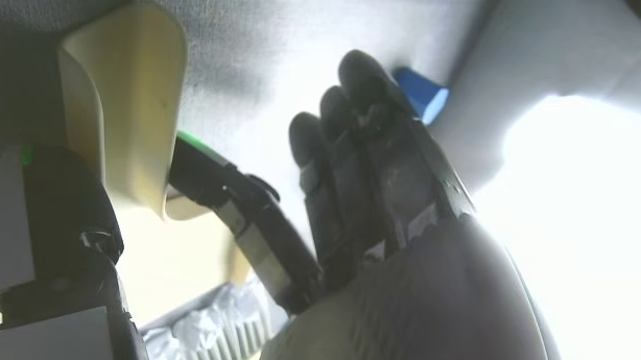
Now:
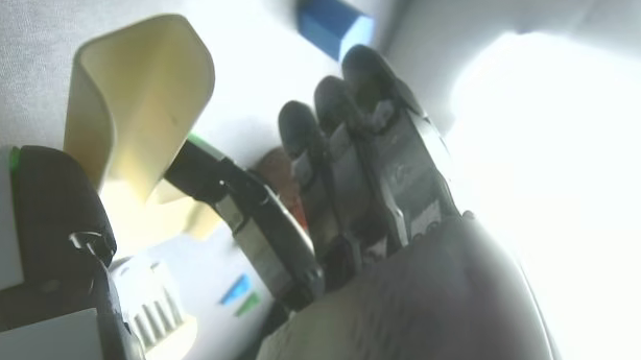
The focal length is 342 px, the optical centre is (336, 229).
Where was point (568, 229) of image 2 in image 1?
[612, 261]
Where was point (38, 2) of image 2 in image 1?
[259, 91]
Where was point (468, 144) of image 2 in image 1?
[516, 185]
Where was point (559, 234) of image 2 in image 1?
[604, 266]
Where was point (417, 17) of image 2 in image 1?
[469, 81]
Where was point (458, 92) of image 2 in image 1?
[507, 141]
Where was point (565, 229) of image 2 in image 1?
[609, 261]
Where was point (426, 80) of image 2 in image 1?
[477, 132]
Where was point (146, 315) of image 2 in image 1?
[246, 329]
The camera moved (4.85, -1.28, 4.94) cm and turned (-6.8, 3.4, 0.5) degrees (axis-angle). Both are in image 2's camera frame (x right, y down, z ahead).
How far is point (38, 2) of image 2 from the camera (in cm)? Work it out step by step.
In image 1: (259, 91)
Lens distortion: too large to triangulate
Estimated depth ~ 10.8 cm
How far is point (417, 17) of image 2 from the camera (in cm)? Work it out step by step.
In image 1: (469, 81)
Lens distortion: small
With the camera's turn undone = (469, 81) rotated by (6.8, -3.4, -0.5) degrees = (452, 33)
Disparity in x = 452 - 417 = 35 px
Pixels from centre = 452 - 336 = 116 px
Depth = (focal length * move right - pixels from centre * move ahead) / disparity = (342 * 4.85 - 116 * 4.94) / 35 = (1658.7 - 573.04) / 35 = 1085.66 / 35 = 31.0 cm
